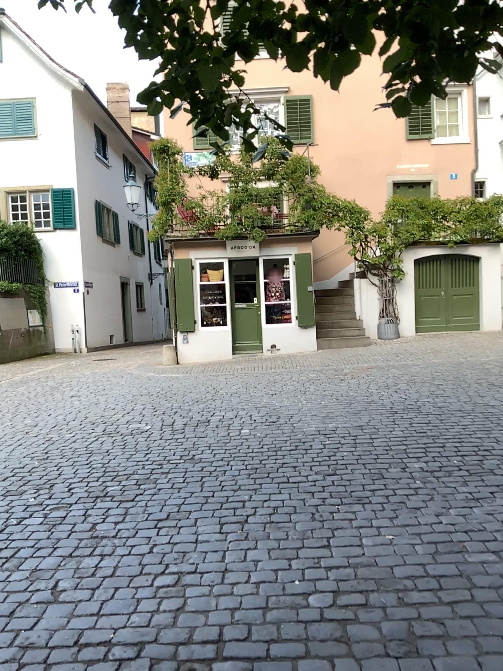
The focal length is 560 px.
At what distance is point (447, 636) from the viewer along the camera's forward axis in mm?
2408

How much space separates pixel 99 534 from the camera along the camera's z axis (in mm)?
3645

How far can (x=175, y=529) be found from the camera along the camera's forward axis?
3658 mm

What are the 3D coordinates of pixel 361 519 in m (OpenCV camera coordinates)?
(0.71, 1.21, 3.65)

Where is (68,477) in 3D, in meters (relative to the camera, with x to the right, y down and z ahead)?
(-1.62, 1.26, 4.88)

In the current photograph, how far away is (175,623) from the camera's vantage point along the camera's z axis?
103 inches

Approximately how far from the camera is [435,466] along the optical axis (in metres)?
4.49

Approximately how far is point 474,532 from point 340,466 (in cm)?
146

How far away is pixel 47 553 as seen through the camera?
342 cm

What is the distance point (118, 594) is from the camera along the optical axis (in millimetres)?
2889

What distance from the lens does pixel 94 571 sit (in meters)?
3.15

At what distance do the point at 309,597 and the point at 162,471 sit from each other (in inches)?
93.6

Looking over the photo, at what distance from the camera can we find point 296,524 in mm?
3633

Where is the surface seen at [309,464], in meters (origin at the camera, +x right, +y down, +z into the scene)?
(0.49, 1.13, 4.82)

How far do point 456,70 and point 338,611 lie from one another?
8.21ft
